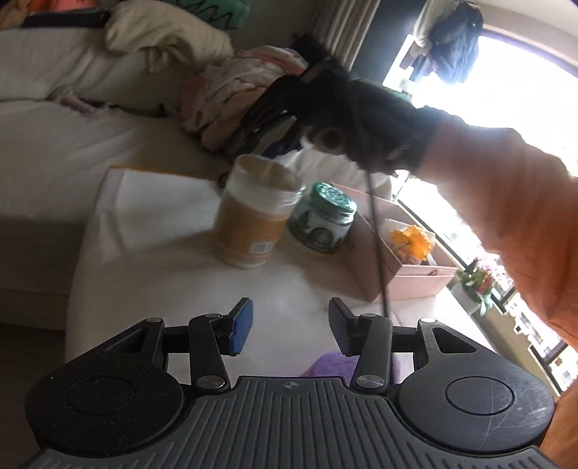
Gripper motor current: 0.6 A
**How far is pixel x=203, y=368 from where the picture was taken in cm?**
6.6

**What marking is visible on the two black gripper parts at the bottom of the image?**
Each black gripper part bears a circular outline.

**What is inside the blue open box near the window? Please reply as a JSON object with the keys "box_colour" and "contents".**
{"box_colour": "pinkish-brown, not blue", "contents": "a yellow-orange item, among other things"}

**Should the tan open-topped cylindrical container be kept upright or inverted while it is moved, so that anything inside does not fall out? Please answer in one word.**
Upright

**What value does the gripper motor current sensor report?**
The gripper motor current sensor reports 0.6 A.

